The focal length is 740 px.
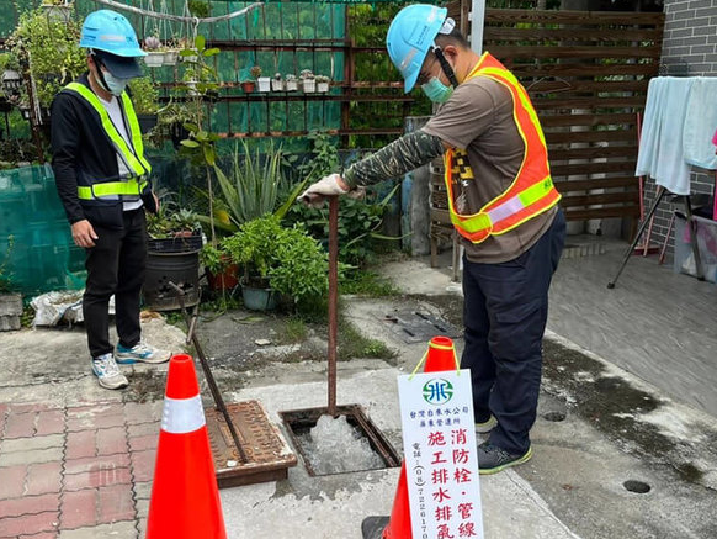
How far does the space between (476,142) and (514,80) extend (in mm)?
317

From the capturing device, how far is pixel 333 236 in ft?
10.8

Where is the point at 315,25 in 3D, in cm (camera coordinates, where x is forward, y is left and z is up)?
(732, 42, 238)

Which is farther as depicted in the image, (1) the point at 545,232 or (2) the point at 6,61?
(2) the point at 6,61

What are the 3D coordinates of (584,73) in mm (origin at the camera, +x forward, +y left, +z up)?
(6963, -2063, 1786)

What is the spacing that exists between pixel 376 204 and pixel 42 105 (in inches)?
122

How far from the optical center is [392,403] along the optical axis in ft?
13.4

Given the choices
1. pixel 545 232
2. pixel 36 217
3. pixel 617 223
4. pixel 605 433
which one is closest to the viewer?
pixel 545 232

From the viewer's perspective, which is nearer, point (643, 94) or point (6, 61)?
point (6, 61)

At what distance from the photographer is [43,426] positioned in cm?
374

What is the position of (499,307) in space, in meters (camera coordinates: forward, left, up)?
(3.21, -0.61, -0.17)

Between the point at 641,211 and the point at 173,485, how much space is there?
639cm

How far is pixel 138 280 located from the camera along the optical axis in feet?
14.7

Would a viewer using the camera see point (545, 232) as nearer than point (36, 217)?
Yes

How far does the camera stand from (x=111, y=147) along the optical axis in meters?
4.10

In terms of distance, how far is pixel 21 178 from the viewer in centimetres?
532

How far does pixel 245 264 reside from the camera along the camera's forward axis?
5.68 metres

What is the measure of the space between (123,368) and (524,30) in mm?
4315

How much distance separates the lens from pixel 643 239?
7625mm

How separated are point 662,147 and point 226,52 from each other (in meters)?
3.95

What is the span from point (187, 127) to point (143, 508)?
11.8 ft

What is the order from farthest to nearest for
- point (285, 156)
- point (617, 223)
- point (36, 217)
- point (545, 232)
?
point (617, 223) → point (285, 156) → point (36, 217) → point (545, 232)

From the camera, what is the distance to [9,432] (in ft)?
12.0
